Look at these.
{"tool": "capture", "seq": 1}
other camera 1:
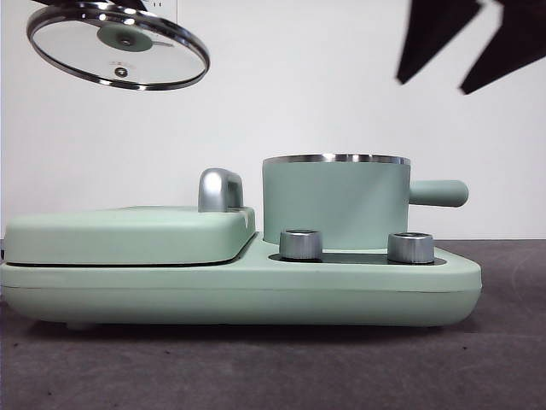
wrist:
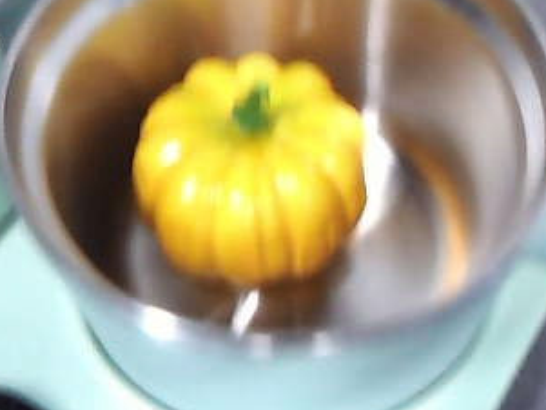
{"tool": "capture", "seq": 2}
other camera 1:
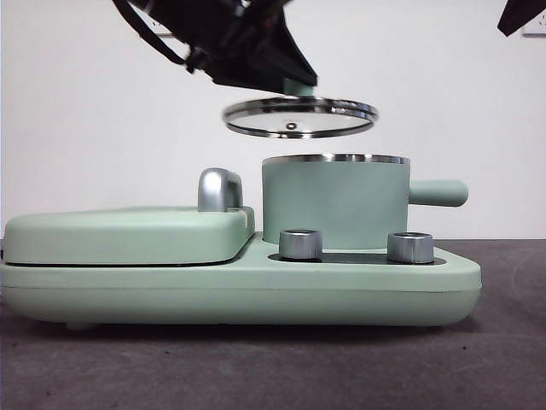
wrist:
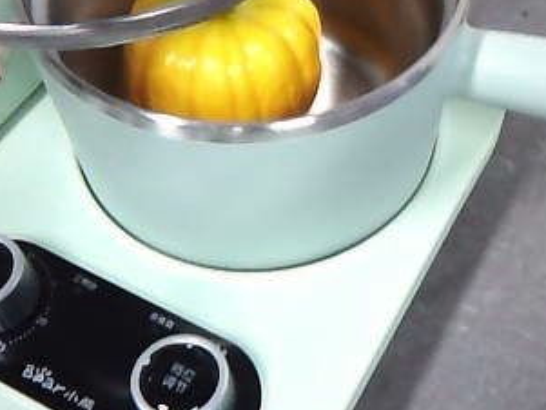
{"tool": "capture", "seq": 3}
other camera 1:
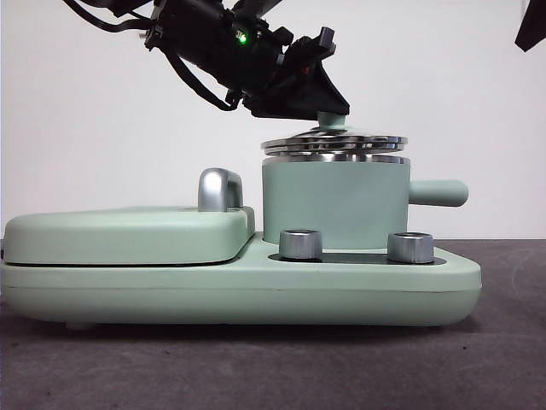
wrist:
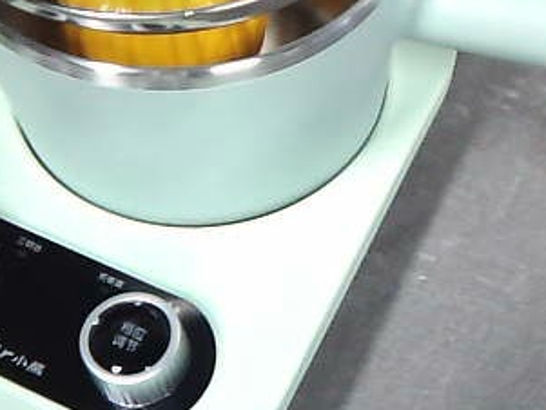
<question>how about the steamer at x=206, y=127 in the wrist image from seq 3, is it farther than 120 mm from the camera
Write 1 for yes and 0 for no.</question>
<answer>1</answer>
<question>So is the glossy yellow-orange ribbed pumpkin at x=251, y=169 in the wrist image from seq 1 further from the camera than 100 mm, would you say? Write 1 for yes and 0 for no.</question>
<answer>1</answer>
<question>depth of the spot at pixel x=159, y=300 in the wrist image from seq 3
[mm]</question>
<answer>approximately 275 mm</answer>
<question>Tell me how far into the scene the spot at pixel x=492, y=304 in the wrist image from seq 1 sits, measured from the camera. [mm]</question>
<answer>approximately 281 mm</answer>
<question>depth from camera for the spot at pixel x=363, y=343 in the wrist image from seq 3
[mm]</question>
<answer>approximately 347 mm</answer>
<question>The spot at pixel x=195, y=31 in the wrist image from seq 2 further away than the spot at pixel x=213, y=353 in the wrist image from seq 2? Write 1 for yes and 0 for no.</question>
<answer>1</answer>
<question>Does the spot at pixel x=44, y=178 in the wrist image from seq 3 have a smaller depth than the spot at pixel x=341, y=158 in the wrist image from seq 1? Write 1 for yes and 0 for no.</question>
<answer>0</answer>
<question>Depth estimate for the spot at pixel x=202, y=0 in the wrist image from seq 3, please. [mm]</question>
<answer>approximately 309 mm</answer>
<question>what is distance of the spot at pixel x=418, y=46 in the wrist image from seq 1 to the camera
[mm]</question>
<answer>approximately 274 mm</answer>
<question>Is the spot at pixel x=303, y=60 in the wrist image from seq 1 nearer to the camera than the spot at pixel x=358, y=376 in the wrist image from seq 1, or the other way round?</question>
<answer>the spot at pixel x=358, y=376 in the wrist image from seq 1</answer>
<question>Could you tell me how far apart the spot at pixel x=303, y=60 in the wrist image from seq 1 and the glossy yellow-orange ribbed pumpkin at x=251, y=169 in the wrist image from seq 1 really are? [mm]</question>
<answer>approximately 57 mm</answer>
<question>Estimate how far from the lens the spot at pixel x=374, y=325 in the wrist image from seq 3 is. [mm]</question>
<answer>approximately 351 mm</answer>
